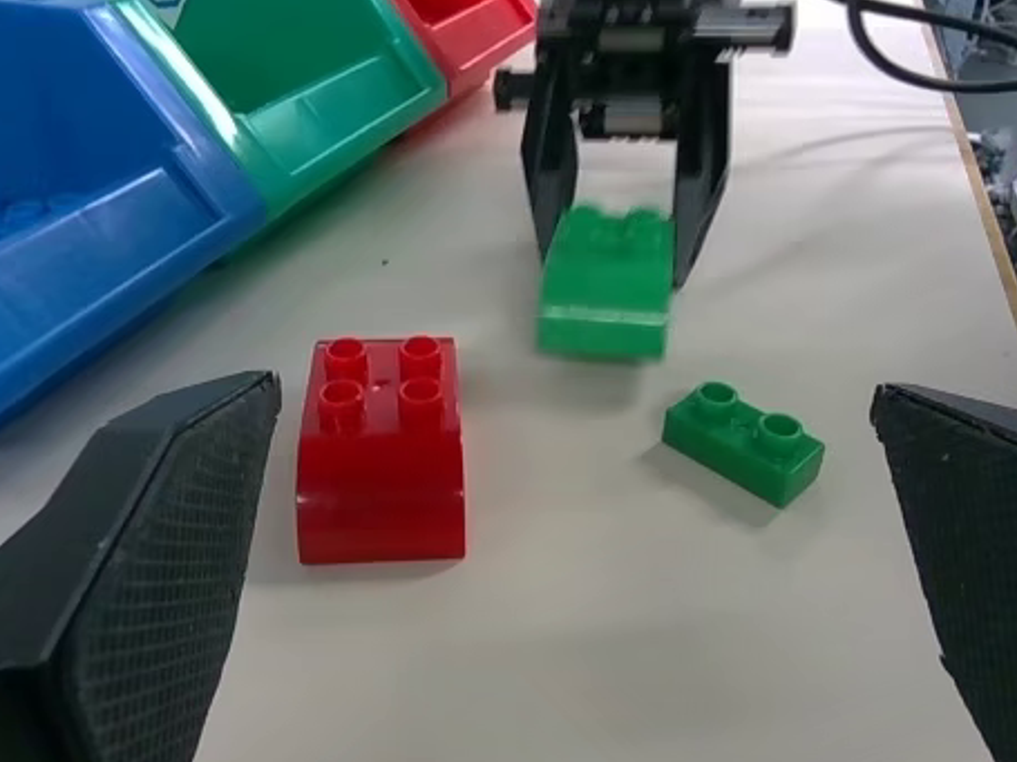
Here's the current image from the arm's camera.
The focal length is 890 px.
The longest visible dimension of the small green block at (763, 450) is 34 mm.
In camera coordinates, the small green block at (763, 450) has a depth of 188 mm.
